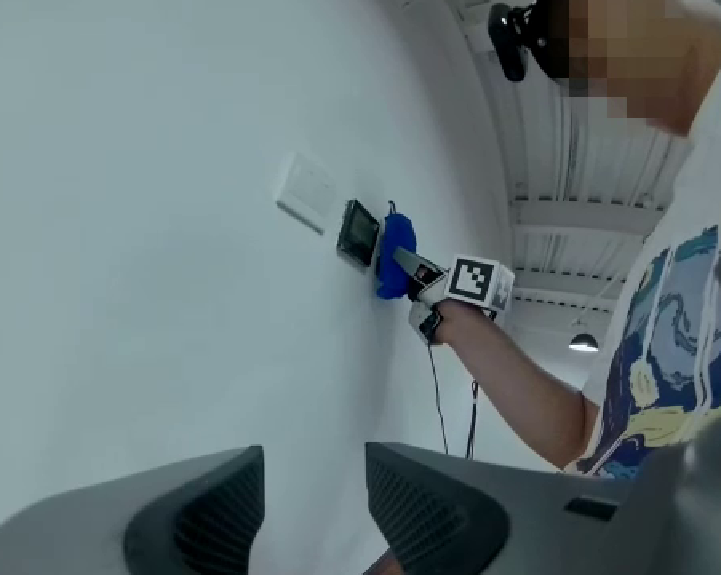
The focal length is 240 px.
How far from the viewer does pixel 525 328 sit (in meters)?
4.81

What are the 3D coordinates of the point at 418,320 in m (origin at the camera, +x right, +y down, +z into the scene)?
(0.096, 0.053, 0.401)

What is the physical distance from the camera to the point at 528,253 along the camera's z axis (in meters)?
3.64

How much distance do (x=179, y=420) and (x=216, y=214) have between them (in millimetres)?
228

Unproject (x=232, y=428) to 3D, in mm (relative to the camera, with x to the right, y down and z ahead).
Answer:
(-150, 170, 231)

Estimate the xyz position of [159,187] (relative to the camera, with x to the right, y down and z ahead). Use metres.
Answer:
(-0.187, -0.106, 0.179)

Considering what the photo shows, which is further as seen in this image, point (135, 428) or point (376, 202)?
point (376, 202)

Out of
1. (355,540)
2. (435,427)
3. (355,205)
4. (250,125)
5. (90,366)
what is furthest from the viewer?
(435,427)

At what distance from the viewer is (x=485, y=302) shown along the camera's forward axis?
0.33 metres

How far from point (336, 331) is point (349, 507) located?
0.45m

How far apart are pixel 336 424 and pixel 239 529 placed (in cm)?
37.8

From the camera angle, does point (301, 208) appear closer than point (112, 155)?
No

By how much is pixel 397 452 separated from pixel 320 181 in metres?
0.35

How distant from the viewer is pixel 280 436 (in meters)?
0.29

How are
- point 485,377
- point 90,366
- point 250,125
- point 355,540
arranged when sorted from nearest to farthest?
point 90,366 < point 250,125 < point 485,377 < point 355,540

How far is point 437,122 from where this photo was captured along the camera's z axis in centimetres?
82.2

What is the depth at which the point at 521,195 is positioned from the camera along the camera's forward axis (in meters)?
2.52

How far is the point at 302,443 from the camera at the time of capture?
0.32m

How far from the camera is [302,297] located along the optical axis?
0.33 metres

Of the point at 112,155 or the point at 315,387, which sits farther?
the point at 315,387

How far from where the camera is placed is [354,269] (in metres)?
0.42

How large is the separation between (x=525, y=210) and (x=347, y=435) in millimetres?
3143

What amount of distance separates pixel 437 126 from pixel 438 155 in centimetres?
12.3
